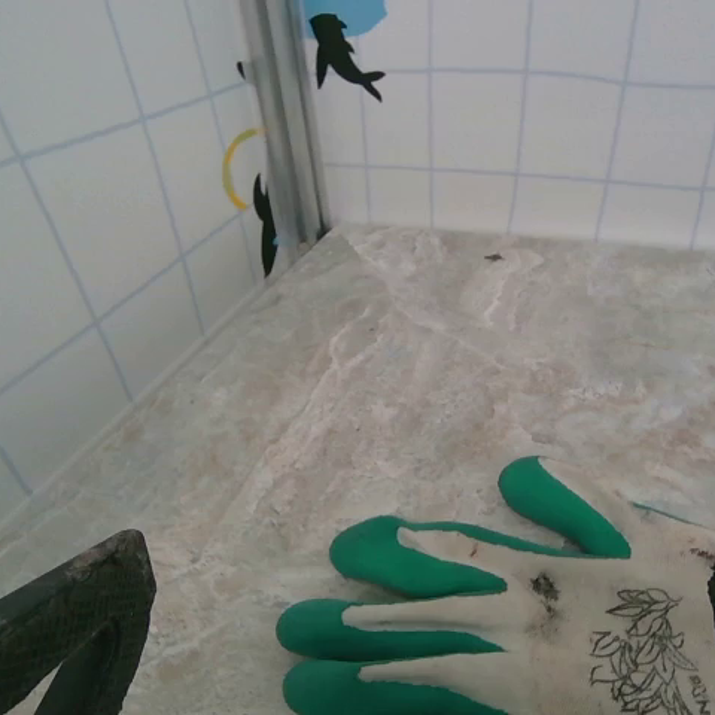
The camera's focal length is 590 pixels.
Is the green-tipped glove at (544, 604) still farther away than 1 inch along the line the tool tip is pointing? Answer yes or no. Yes
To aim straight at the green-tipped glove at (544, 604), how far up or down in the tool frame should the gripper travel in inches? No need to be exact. Moving 3 inches down aligns it.
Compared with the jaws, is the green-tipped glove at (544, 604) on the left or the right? Right, I think.
